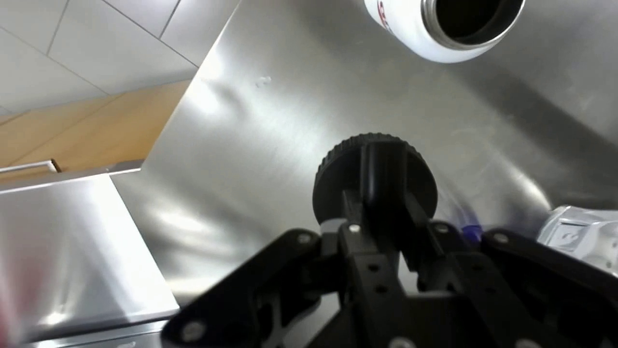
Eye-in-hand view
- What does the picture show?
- A black robotic gripper holds a round black lid with a ridged edge above a shiny metal surface, with an open white container nearby.
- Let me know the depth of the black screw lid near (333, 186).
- Approximately 0.181 metres
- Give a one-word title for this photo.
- Gripper
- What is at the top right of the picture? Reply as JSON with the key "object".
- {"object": "open white container"}
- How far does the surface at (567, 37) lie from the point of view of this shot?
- Approximately 0.449 metres
